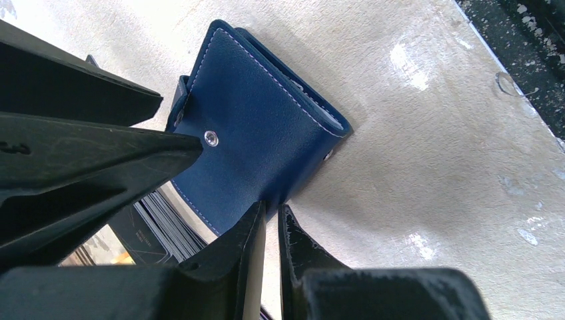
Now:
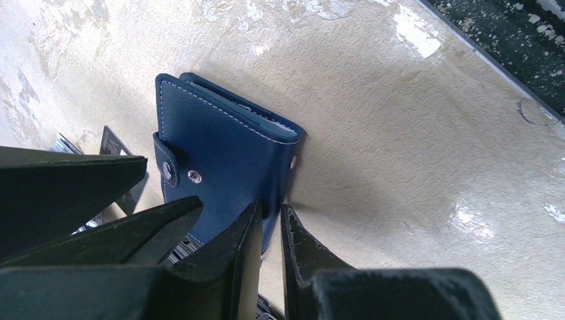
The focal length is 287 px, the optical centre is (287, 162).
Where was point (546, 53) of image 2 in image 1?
[525, 43]
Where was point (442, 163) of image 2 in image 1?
[420, 128]
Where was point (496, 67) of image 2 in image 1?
[484, 42]
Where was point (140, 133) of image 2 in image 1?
[127, 68]
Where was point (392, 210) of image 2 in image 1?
[365, 171]
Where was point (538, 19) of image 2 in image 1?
[524, 9]
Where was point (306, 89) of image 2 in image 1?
[309, 40]
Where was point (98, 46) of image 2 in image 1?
out of view
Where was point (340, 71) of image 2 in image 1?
[345, 26]
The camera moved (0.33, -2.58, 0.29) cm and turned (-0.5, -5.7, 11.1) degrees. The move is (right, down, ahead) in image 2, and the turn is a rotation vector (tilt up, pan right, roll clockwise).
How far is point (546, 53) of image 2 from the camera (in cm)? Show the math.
Same point in image 1: (525, 43)
Lens distortion: small
With the camera's turn undone = (525, 43) rotated by (0.5, 5.7, -11.1) degrees = (547, -22)
Parallax in y = -22 - 53 = -75 px
Pixels from centre = -22 - 162 = -184 px
Depth = (focal length * move down - pixels from centre * move ahead) / parallax = (287 * (-2.58) - (-184) * 0.29) / (-75) = (-740.46 - (-53.36)) / (-75) = -687.1 / (-75) = 9.2 cm
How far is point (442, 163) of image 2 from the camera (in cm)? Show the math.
Same point in image 1: (420, 128)
Lens distortion: small
With the camera's turn undone = (420, 128) rotated by (0.5, 5.7, -11.1) degrees = (447, 94)
Parallax in y = 94 - 163 = -69 px
Pixels from centre = 94 - 162 = -68 px
Depth = (focal length * move down - pixels from centre * move ahead) / parallax = (287 * (-2.58) - (-68) * 0.29) / (-69) = (-740.46 - (-19.72)) / (-69) = -720.74 / (-69) = 10.4 cm
